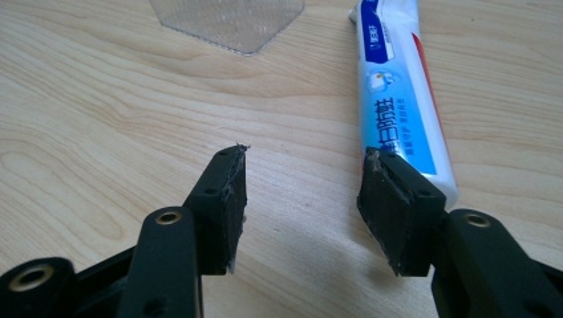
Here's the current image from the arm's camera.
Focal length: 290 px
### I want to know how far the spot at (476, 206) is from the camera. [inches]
Around 5.3 in

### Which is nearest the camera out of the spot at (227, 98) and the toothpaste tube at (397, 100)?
The toothpaste tube at (397, 100)

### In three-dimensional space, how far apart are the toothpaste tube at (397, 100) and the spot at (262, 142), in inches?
Around 2.9 in

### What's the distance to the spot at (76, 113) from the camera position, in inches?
Around 7.4 in

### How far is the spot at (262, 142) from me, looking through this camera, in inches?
Around 6.5 in

